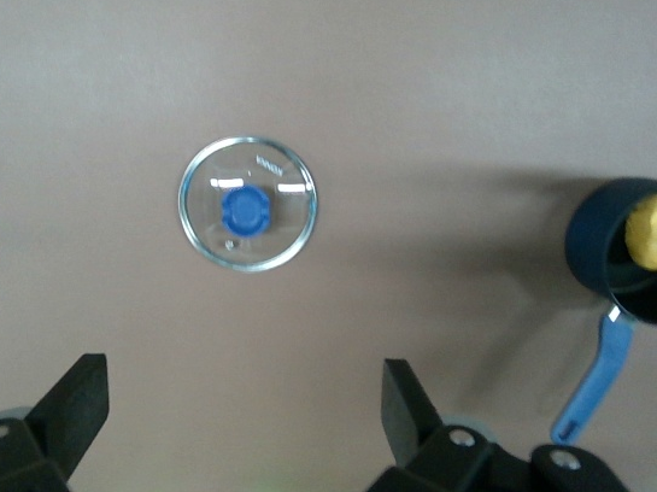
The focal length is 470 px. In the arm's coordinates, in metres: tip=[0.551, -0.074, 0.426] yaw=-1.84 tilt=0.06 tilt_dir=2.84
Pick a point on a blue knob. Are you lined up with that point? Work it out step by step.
Blue knob: pixel (245, 204)
Spot straight below the gripper: (267, 215)
Error right in the image ≈ -0.025 m
Error up in the image ≈ 0.014 m
Image right, in the arm's axes = (cos(yaw), sin(yaw)) = (cos(-1.84), sin(-1.84)) = (-0.266, -0.964)
Image up, in the arm's axes = (-sin(yaw), cos(yaw)) = (0.964, -0.266)
Move = error right × image right + error up × image up = -0.025 × (-0.266, -0.964) + 0.014 × (0.964, -0.266) = (0.020, 0.020) m
New position = tip + move = (0.551, -0.074) + (0.020, 0.020) = (0.571, -0.054) m
Distance to move = √(0.020² + 0.020²) = 0.028 m
Lined up (within 0.02 m)? 0.028 ≥ 0.02, so no
